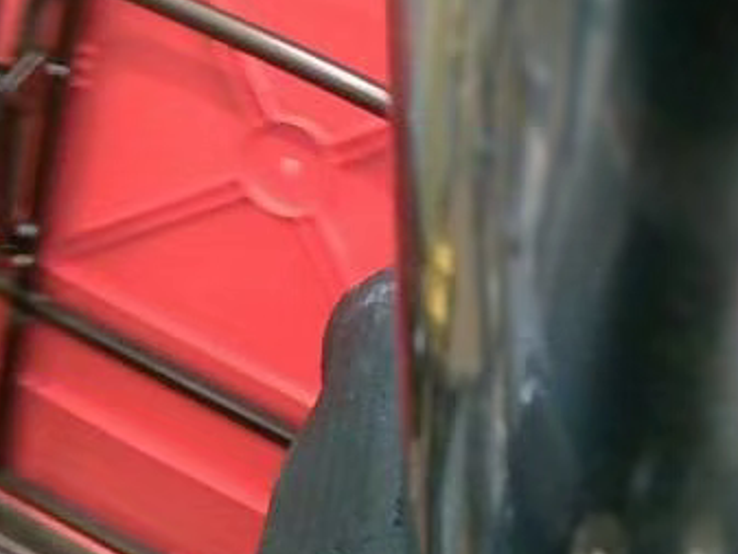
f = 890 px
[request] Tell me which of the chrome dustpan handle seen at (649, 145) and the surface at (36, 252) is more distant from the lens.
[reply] Probably the surface at (36, 252).
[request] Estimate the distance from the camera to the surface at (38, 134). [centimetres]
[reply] Depth: 61.1 centimetres.
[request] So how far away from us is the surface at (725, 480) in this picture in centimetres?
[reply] Roughly 6.4 centimetres.
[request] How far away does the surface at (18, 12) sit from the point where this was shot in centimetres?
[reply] Estimated at 54.7 centimetres.
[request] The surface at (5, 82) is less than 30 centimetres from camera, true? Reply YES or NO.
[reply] NO
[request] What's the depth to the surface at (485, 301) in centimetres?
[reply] Somewhere near 6.3 centimetres.
